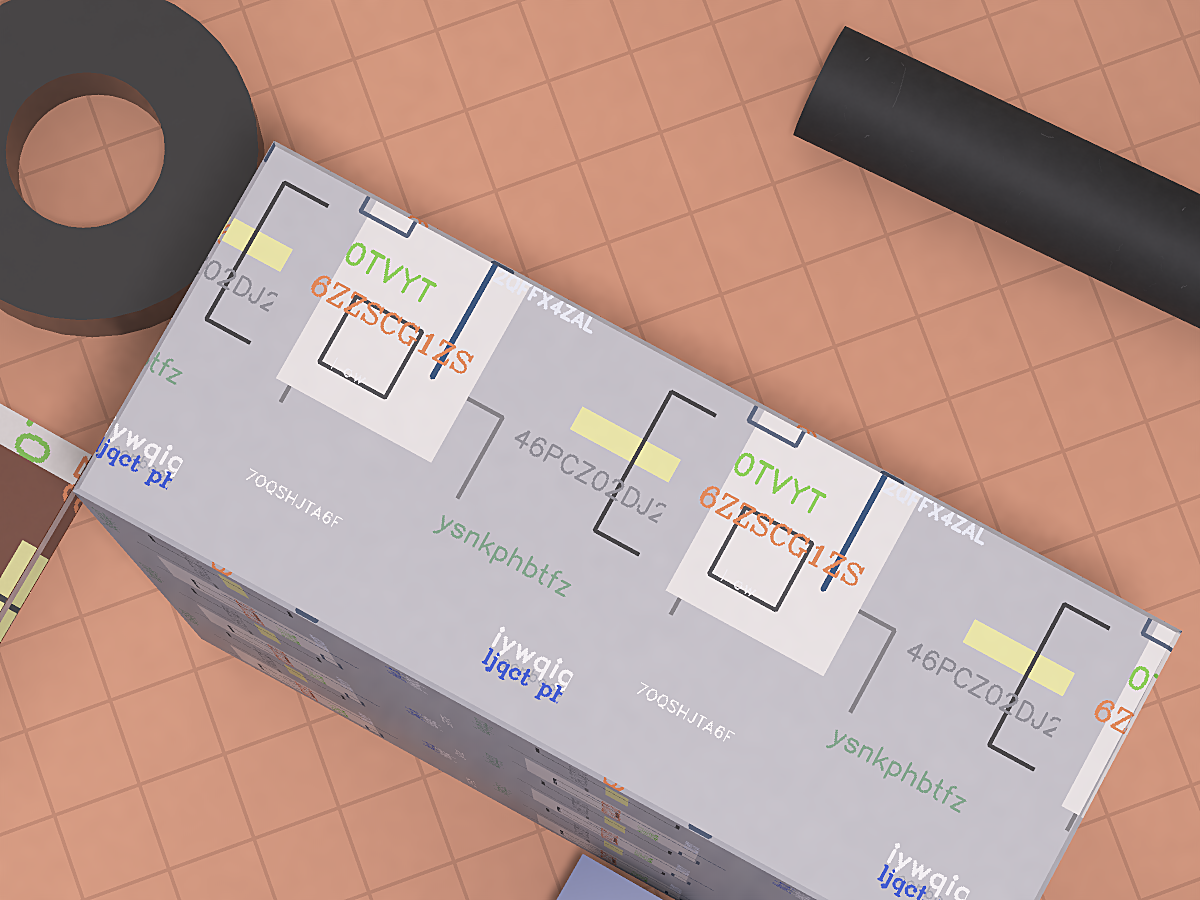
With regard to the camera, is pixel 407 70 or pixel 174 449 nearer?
pixel 174 449

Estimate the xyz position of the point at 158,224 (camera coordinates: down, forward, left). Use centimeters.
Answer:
(-4.5, 83.4, 8.9)

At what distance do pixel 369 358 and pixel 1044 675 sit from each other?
0.11 metres

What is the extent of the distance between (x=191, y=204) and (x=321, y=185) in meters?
0.20

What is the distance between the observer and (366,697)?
2.415 feet

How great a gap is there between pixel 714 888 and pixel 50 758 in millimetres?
170

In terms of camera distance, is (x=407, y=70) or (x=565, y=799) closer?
(x=565, y=799)

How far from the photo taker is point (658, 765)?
627 mm

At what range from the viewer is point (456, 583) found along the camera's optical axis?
0.63 meters

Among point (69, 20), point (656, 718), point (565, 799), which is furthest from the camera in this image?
point (69, 20)

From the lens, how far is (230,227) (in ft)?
2.10

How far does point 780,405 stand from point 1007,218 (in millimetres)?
60

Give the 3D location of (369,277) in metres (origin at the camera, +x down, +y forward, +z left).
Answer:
(-0.026, 0.638, 0.035)

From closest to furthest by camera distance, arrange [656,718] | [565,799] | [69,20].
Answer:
1. [656,718]
2. [565,799]
3. [69,20]

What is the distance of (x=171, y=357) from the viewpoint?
2.087 ft

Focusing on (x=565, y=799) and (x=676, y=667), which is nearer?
(x=676, y=667)

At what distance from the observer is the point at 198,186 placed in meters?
0.83

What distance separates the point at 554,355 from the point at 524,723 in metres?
0.06

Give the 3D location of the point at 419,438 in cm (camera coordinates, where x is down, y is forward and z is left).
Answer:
(-0.2, 63.4, 2.8)

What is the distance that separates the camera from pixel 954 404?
2.783 feet

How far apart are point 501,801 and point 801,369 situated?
10.8 cm

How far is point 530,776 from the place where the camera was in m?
0.70

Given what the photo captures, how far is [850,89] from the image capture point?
0.83 meters
